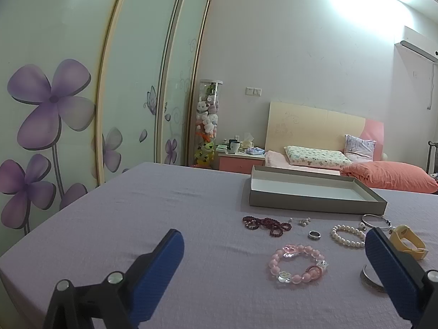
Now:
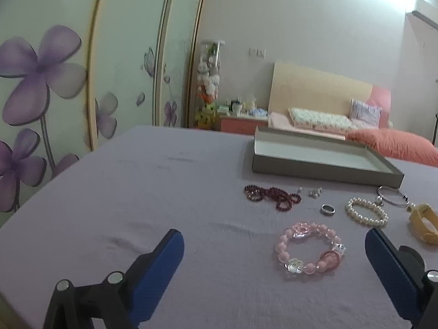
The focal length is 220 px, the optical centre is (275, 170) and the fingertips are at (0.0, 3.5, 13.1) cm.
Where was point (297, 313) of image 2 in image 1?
[286, 312]
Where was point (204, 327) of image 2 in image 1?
[210, 322]
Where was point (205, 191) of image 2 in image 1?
[209, 221]
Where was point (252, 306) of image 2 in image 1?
[249, 307]
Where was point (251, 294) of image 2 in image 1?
[248, 298]
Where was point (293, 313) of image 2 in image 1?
[283, 312]
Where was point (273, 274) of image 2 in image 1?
[267, 283]
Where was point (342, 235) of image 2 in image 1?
[325, 254]
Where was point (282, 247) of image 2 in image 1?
[274, 263]
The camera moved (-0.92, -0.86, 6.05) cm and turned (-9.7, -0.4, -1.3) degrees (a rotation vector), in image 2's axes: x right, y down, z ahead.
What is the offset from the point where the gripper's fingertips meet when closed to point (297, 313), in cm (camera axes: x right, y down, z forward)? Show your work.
Same point in image 1: (286, 312)
Lens distortion: large, but it mostly cancels out here
With the camera's turn undone = (286, 312) rotated by (9.7, 0.4, 1.3) degrees = (284, 264)
Disparity in y = 264 − 313 = -49 px
Pixels from centre = 264 − 170 = 94 px
Depth = (focal length × move down − pixels from centre × move ahead) ÷ disparity = (220 × (-0.86) − 94 × 6.05) ÷ (-49) = (-189.2 − 568.7) ÷ (-49) = -757.9 ÷ (-49) = 15.5 cm
Right of the camera ≈ 1.9 cm
Down from the camera ≈ 11.9 cm
From the fingertips = (right, down, depth) − fingertips = (1.9, 11.9, 15.5) − (0.0, 3.5, 13.1) = (1.9, 8.4, 2.4) cm
Would the fingertips close on that exact spot? no
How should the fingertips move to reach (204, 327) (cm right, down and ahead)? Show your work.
Same point in image 1: (210, 322)
Lens distortion: large, but it mostly cancels out here
With the camera's turn undone = (210, 322) rotated by (9.7, 0.4, 1.3) degrees = (215, 271)
Disparity in y = 271 − 327 = -56 px
Pixels from centre = 271 − 170 = 101 px
Depth = (focal length × move down − pixels from centre × move ahead) ÷ disparity = (220 × (-0.86) − 101 × 6.05) ÷ (-56) = (-189.2 − 611.05) ÷ (-56) = -800.25 ÷ (-56) = 14.3 cm
Right of the camera ≈ -5.9 cm
Down from the camera ≈ 13.2 cm
From the fingertips = (right, down, depth) − fingertips = (-5.9, 13.2, 14.3) − (0.0, 3.5, 13.1) = (-5.9, 9.7, 1.2) cm
Would the fingertips close on that exact spot? no
